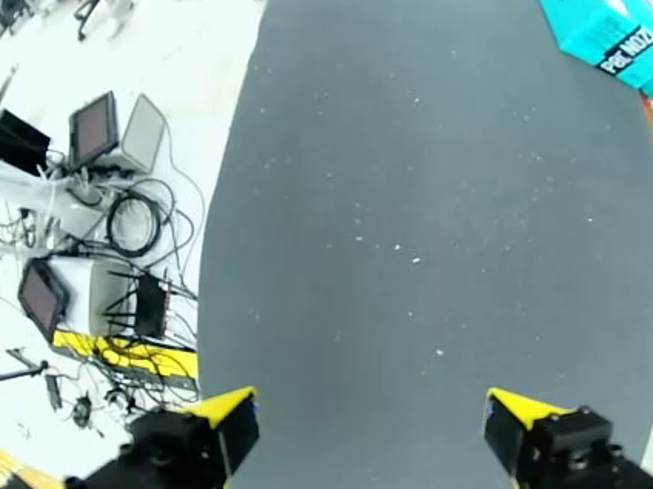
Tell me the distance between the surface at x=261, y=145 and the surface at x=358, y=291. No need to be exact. Somewhere around 19 cm.
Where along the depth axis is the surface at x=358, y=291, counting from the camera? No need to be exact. It's roughly 31 cm from the lens.
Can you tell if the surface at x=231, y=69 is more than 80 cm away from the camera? yes
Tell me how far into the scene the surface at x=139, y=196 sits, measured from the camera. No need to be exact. Around 98 cm.
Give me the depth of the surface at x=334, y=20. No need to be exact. Roughly 37 cm.
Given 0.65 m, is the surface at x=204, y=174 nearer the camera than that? no
